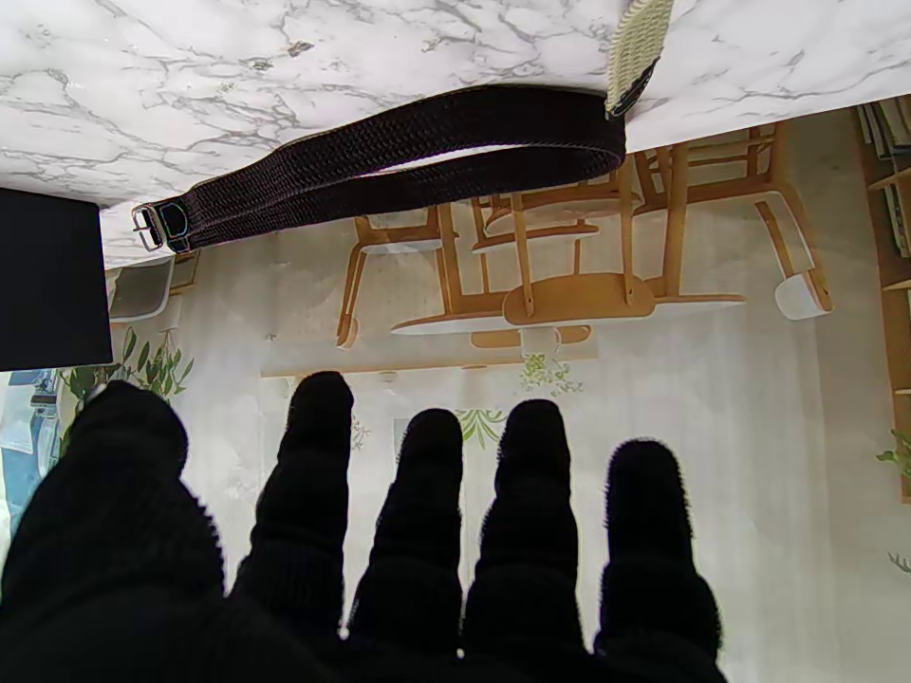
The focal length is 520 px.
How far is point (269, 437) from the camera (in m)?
0.798
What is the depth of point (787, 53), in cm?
27.8
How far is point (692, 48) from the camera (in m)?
0.270
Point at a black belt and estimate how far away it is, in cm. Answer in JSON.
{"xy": [326, 178], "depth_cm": 36.3}
